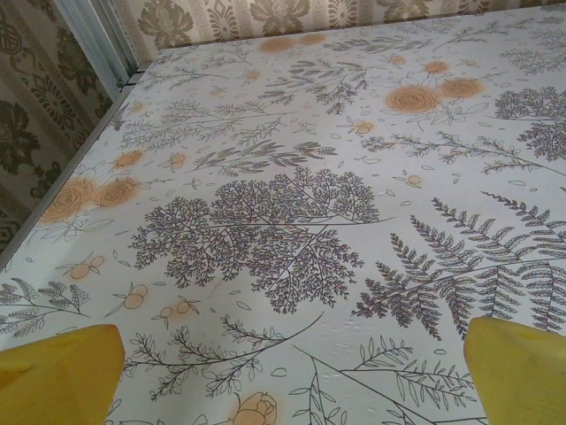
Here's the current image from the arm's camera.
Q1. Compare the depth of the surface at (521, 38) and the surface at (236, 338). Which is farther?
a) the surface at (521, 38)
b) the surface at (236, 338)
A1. a

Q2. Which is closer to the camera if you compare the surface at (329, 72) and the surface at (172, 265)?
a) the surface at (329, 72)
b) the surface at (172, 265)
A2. b

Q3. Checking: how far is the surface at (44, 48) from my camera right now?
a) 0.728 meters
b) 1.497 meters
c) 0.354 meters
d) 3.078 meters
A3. c

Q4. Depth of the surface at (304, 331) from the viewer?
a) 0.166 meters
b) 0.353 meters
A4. a

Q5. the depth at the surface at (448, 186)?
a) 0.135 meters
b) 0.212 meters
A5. b

